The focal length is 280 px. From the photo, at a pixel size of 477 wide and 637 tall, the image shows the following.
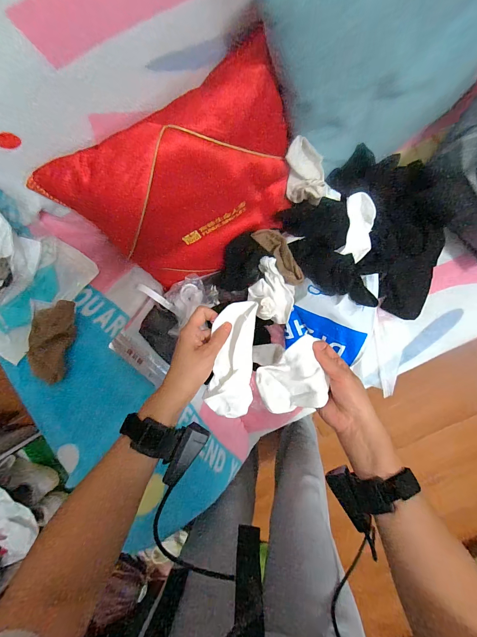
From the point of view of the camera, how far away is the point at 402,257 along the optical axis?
550 millimetres

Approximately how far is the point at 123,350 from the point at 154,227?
0.204 metres

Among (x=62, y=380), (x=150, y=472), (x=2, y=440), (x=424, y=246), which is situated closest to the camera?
(x=150, y=472)

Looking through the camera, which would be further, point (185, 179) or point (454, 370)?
point (454, 370)

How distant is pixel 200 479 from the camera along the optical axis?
1.669 feet

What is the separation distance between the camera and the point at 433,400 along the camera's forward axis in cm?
112.6

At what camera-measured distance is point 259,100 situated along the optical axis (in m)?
0.358

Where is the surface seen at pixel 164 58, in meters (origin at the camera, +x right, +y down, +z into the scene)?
(-0.089, -0.314, 0.335)

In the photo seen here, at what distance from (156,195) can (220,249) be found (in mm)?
171

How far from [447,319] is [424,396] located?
2.290 ft

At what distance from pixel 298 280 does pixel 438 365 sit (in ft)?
3.123

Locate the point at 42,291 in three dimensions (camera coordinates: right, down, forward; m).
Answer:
(-0.315, -0.043, 0.448)

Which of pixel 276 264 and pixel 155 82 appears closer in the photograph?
pixel 155 82

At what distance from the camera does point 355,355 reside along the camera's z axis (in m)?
0.546

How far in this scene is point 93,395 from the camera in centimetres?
46.4

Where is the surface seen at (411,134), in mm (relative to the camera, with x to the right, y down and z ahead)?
(330, -351, 530)

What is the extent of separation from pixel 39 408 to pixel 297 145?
1.914 feet

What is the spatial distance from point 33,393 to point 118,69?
0.469 m

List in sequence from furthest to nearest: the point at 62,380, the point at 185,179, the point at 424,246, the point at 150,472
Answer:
the point at 424,246, the point at 62,380, the point at 185,179, the point at 150,472

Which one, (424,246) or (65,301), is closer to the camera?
(65,301)

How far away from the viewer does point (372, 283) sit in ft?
1.756

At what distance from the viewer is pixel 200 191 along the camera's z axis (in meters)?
0.420

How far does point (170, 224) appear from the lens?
0.436 meters
